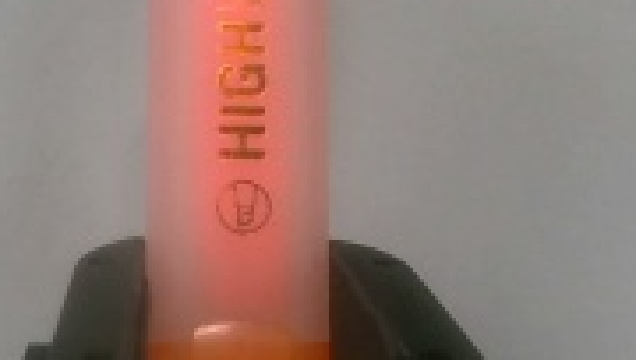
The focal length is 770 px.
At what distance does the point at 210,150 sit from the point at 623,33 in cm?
14.8

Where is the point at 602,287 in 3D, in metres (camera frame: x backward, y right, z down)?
(-0.175, 0.059, 0.023)

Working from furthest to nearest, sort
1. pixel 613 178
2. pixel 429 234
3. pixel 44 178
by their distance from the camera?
pixel 613 178 > pixel 429 234 > pixel 44 178

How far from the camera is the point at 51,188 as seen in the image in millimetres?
144

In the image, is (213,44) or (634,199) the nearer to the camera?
(213,44)

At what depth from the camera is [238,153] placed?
0.280 feet

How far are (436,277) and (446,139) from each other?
32 mm

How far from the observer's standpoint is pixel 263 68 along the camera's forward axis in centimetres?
8.8

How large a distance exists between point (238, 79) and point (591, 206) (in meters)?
0.118

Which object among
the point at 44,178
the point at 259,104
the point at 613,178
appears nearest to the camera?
the point at 259,104

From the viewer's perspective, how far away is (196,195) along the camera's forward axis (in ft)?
0.277

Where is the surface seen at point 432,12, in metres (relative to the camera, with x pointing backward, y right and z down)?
(-0.189, 0.025, -0.038)

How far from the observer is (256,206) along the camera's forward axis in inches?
3.34

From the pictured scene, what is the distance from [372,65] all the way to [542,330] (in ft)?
0.219

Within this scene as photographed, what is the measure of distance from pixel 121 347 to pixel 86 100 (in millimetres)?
93

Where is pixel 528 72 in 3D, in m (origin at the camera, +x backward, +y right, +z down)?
(-0.191, 0.046, -0.024)

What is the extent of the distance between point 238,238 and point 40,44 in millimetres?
93

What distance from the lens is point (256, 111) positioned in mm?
87

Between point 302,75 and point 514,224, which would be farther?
point 514,224

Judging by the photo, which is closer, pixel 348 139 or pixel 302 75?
pixel 302 75

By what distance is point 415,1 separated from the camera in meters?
0.189

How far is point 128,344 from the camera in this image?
0.240 feet

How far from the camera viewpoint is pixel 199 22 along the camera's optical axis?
0.288 ft
